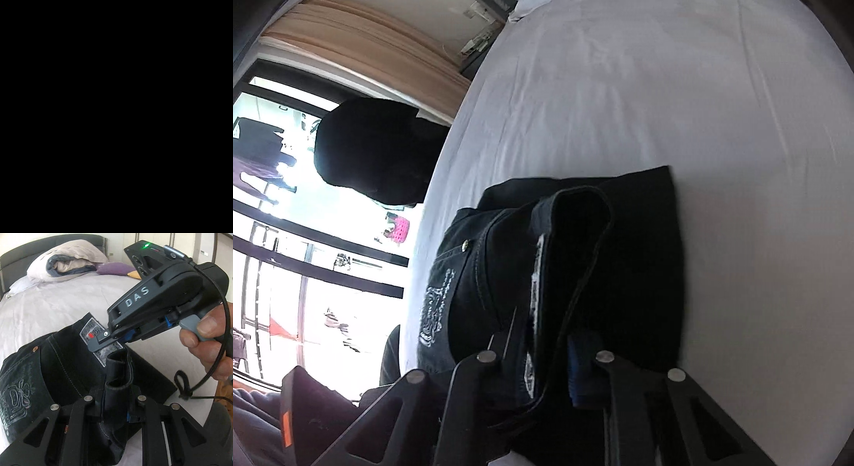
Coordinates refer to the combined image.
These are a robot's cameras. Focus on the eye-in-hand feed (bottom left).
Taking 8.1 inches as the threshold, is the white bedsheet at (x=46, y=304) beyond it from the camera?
yes
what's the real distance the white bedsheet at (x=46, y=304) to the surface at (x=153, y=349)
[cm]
54.0 centimetres
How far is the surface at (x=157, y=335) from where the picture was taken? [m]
0.326 metres
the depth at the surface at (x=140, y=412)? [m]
0.068 metres
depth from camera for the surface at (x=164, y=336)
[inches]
12.9 inches
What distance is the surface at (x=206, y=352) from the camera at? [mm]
79 millimetres
